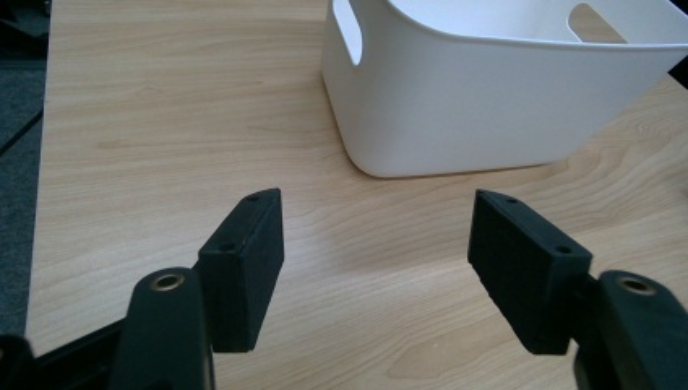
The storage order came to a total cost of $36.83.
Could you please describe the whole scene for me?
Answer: A white plastic container with cut-out handles sits on a light wood-grain tabletop. Two dark gripper fingers reach in from the bottom of the view, with nothing held between them. A bit of dark grey floor can be seen past the left edge of the table.
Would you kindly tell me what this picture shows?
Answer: It shows an open, empty gripper over a light wooden table with a white plastic container on it.
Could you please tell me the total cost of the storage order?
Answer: The total cost of the storage order was $36.83.
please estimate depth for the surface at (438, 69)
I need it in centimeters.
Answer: 20.4
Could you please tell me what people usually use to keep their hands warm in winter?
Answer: People usually wear gloves or mittens to keep their hands warm.
